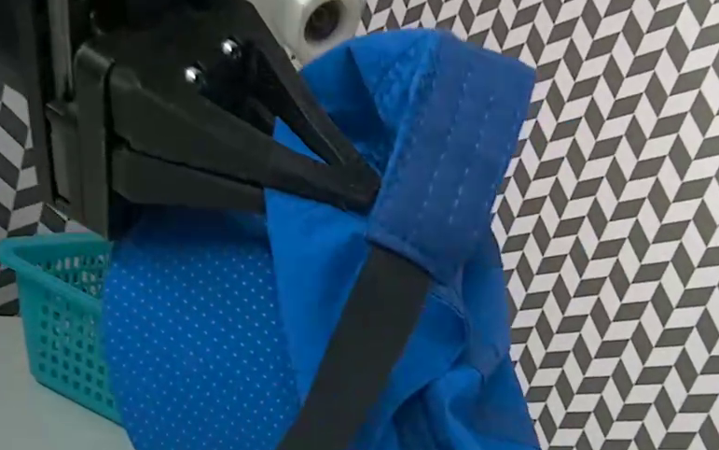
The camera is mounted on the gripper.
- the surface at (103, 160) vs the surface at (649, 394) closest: the surface at (103, 160)
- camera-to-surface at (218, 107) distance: 22.5 centimetres
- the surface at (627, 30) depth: 60.4 centimetres
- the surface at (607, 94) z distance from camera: 60.8 centimetres
